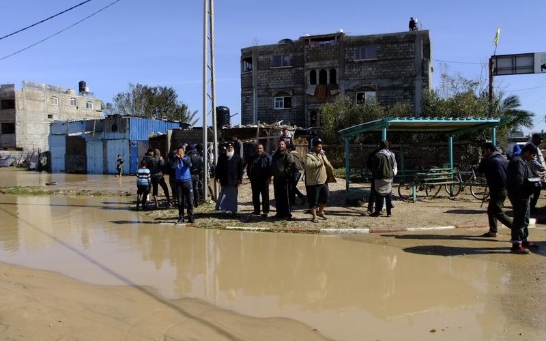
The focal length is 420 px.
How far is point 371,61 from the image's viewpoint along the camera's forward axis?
34.2 meters

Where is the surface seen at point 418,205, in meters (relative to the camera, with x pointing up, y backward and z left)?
(-0.97, -11.59, -4.03)

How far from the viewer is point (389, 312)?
14.6 ft

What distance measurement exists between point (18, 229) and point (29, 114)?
50471 mm

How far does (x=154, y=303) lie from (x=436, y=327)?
2.98 meters

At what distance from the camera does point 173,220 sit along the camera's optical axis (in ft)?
33.1

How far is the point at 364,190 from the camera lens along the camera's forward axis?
38.0 feet

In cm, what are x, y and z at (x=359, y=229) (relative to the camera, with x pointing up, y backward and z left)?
(-118, -841, -173)

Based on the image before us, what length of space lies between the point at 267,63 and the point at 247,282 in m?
33.7

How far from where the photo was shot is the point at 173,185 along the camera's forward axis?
11.6 metres

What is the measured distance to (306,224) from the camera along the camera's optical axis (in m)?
9.09

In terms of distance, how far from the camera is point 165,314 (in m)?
4.37

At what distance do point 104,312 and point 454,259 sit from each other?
490cm

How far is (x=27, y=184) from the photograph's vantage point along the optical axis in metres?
21.7

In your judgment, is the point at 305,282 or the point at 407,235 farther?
the point at 407,235

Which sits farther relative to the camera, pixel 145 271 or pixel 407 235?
pixel 407 235

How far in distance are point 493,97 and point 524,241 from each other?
72.2 feet

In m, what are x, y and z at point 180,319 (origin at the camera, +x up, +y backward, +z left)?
(-1.52, -4.26, 0.94)

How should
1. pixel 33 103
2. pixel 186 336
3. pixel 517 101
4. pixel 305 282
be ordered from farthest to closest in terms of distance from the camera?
pixel 33 103, pixel 517 101, pixel 305 282, pixel 186 336

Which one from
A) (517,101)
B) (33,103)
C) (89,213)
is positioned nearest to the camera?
(89,213)

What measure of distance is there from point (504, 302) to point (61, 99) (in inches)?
2457

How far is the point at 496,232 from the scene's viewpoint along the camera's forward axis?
769cm

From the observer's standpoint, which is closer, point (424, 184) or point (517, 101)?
point (424, 184)
